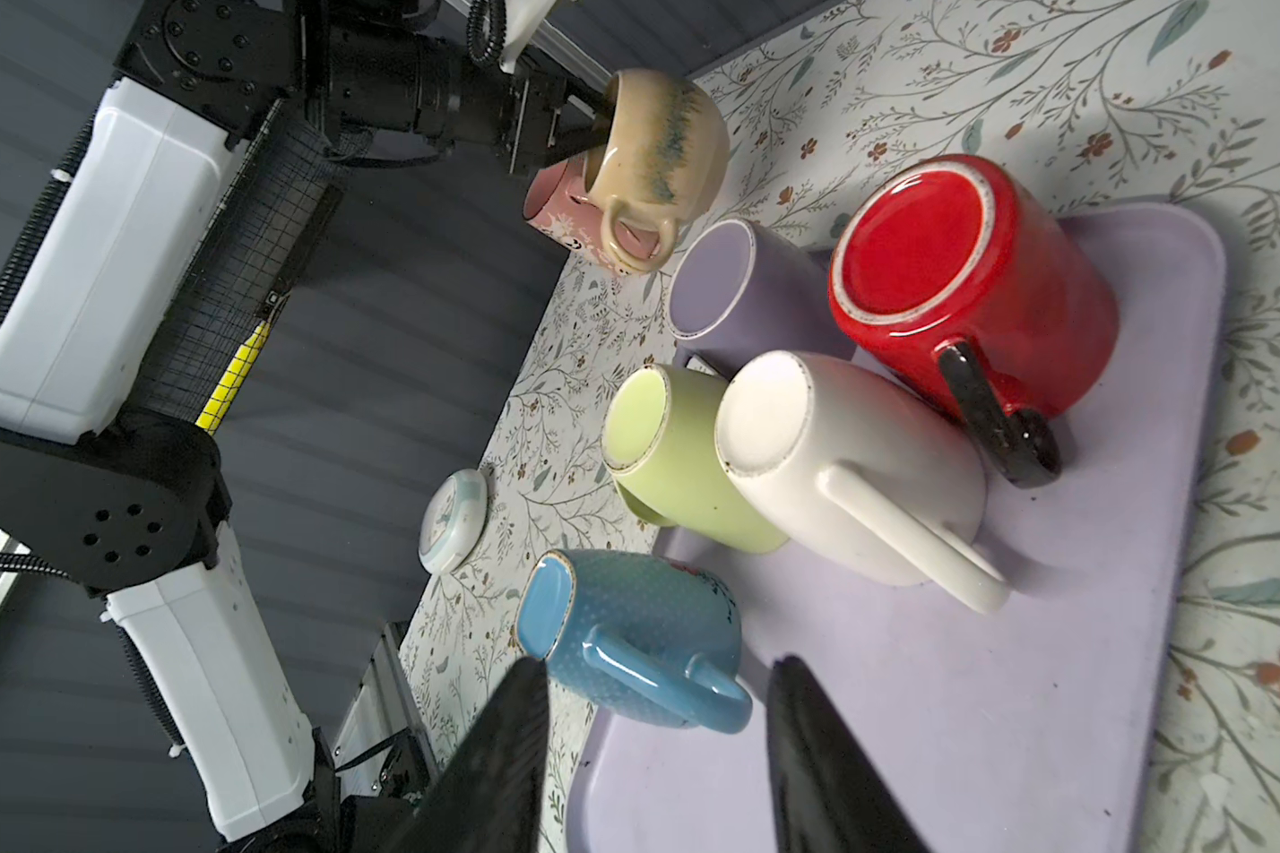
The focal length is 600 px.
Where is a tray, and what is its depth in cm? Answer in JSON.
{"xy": [997, 712], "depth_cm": 22.7}
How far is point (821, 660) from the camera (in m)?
0.29
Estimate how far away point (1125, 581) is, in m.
0.21
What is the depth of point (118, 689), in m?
0.63
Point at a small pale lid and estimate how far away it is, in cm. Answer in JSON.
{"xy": [453, 522], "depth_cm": 64.0}
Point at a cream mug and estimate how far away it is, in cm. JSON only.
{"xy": [656, 175], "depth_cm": 40.2}
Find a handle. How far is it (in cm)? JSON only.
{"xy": [698, 694], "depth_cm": 27.3}
